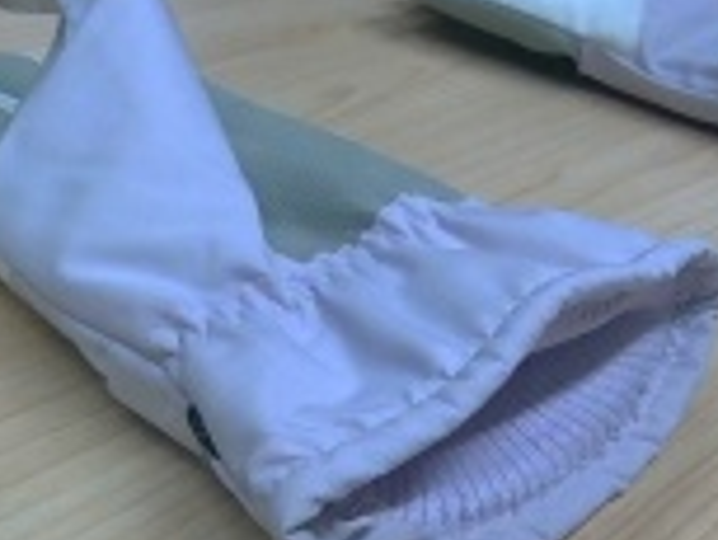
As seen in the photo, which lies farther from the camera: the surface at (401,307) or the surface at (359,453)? surface at (401,307)
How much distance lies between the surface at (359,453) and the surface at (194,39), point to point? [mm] 302
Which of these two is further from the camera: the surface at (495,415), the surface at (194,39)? surface at (194,39)
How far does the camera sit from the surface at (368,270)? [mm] 199
